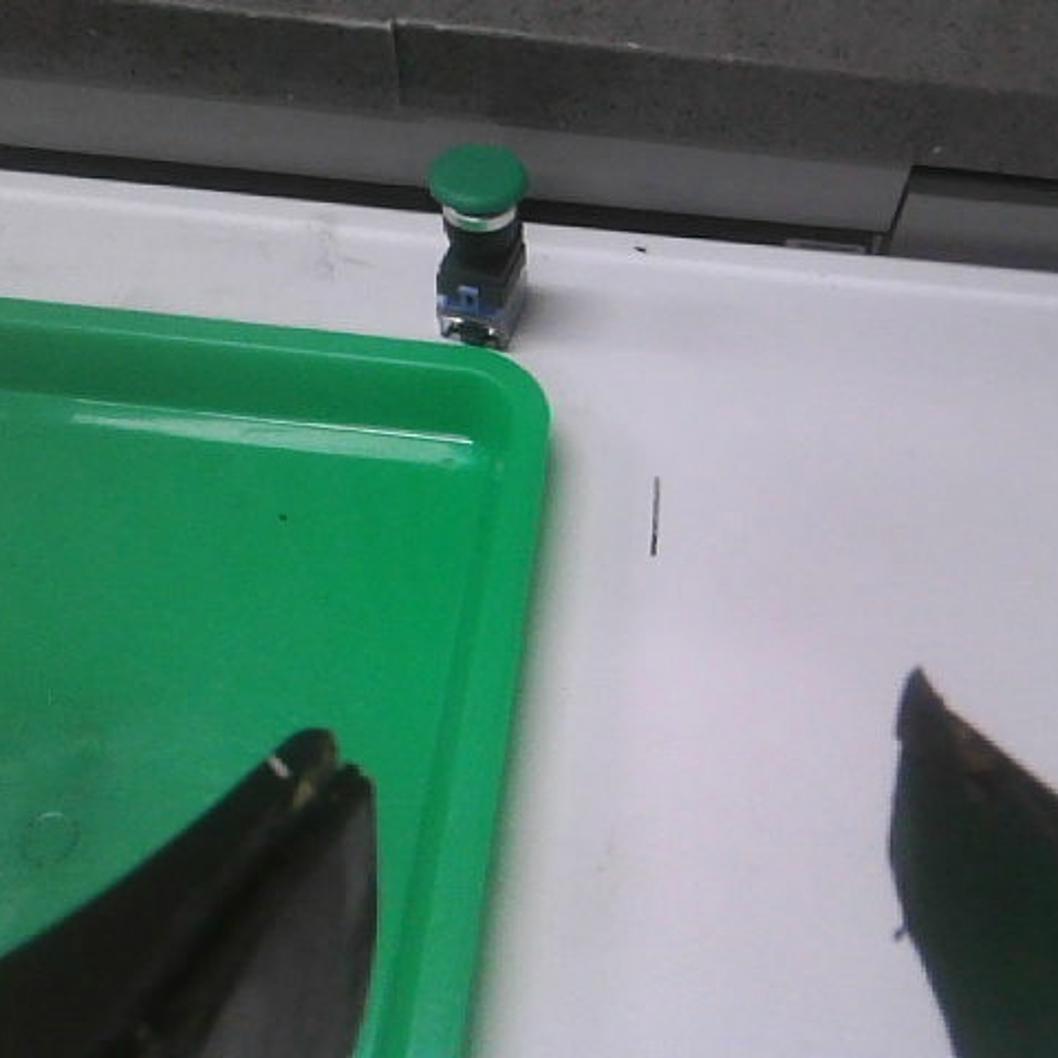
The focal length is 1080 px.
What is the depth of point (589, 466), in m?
0.427
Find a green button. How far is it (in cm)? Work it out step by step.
Location: (474, 177)
Edge pixels: (428, 179), (527, 179)
Span in the image = 527 - 428 = 99 px
Actual span ~ 3.8 cm
Depth = focal length * actual span / span in the image = 1080 * 3.8 / 99 = 41.5 cm
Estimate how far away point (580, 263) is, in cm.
50.1
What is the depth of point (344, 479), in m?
0.414
